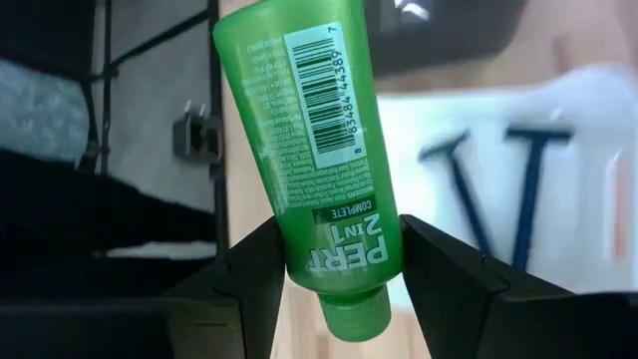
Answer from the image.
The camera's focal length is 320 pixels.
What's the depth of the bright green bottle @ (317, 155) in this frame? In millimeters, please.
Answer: The depth is 81 millimeters.
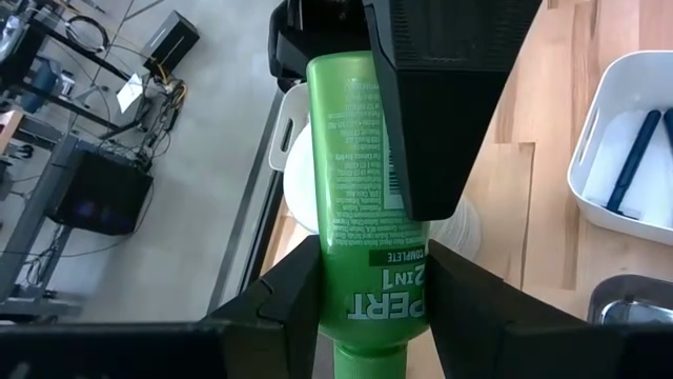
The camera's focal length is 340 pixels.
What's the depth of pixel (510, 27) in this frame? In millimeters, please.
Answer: The depth is 72 millimeters.
